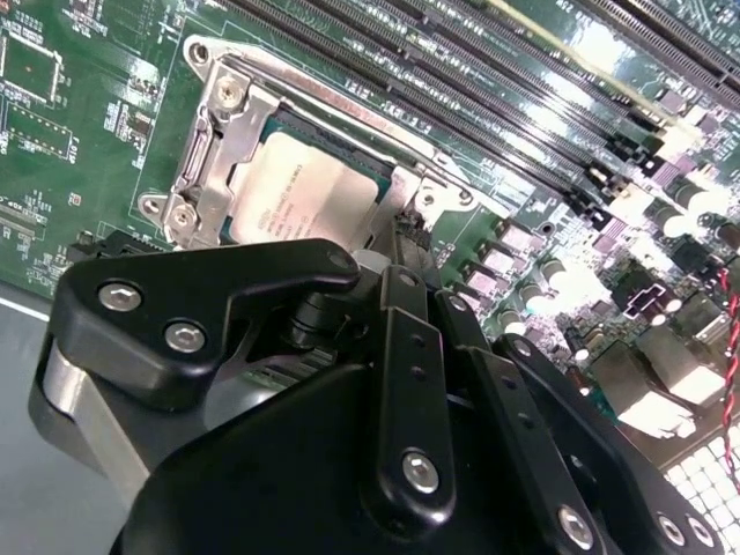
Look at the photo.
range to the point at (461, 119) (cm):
14
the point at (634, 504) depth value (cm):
8
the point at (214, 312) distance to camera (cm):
8
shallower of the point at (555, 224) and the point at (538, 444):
point at (538, 444)
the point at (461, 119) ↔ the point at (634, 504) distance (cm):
11
